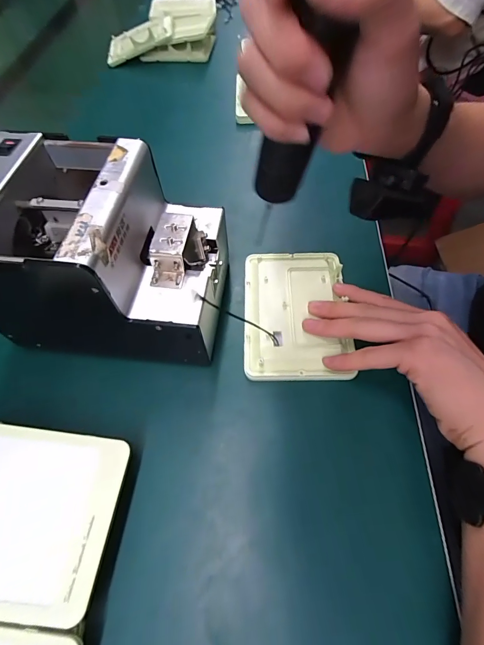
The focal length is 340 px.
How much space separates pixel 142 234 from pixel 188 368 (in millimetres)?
127

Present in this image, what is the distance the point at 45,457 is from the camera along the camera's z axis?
25.9cm

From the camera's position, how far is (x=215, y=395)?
0.312 metres

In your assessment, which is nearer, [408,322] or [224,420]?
[408,322]

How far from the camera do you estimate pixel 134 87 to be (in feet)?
1.899

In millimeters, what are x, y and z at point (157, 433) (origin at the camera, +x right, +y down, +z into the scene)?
(-68, 87, 298)

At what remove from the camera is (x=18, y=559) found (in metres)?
0.235

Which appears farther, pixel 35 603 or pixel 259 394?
pixel 259 394

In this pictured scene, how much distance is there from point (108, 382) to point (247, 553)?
16.8 centimetres

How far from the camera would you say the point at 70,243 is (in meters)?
0.206

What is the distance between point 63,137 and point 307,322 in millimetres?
254

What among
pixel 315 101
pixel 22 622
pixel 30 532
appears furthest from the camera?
pixel 30 532

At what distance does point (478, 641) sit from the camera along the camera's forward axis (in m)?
0.196

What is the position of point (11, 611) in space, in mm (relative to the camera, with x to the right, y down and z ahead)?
(-131, 161, 222)

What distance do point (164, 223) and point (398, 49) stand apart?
0.192m

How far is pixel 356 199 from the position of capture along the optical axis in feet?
0.854

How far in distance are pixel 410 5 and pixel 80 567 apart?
33.9 centimetres

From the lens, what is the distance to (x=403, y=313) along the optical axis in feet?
0.912

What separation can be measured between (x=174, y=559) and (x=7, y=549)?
10.4cm

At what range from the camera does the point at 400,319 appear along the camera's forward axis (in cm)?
27.4

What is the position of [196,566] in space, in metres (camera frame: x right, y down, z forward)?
(-0.029, 0.160, 0.254)

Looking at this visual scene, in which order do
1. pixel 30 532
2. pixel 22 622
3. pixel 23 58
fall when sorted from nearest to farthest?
pixel 22 622 → pixel 30 532 → pixel 23 58
